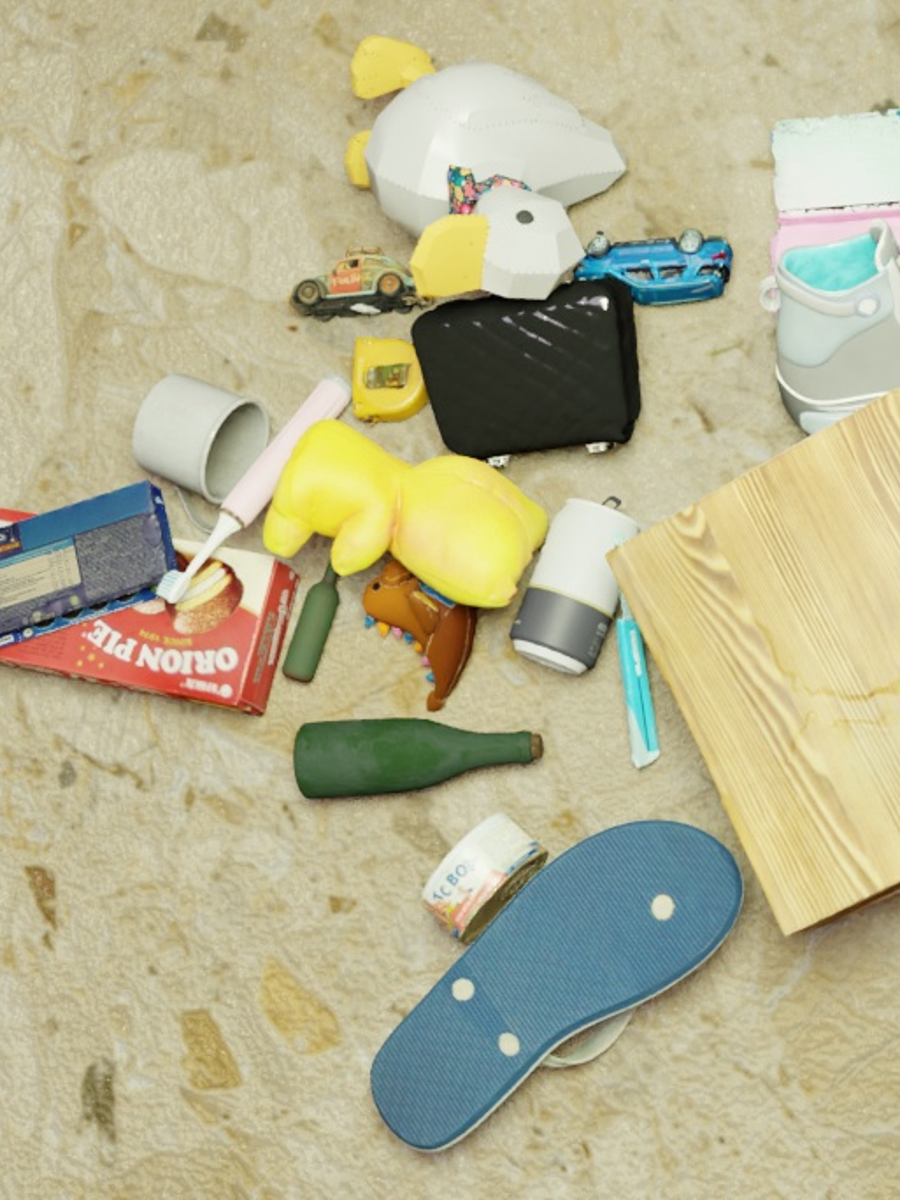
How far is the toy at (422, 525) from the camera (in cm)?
114.1
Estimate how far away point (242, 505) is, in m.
1.16
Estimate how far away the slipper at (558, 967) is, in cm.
109.0
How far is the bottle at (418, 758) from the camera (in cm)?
114.1
